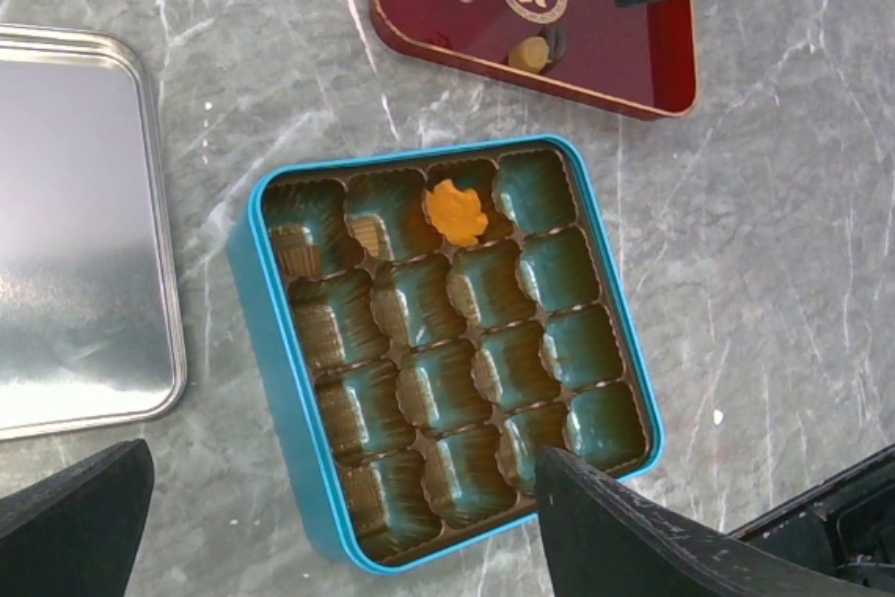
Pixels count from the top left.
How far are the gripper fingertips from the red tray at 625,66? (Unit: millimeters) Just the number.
427
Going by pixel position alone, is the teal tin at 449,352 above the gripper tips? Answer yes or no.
Yes.
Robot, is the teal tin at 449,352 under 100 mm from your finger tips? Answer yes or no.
No.
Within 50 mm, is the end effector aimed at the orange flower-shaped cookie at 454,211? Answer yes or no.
No.
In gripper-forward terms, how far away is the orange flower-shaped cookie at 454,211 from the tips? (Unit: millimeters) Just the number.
209
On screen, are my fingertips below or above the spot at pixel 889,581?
Above.
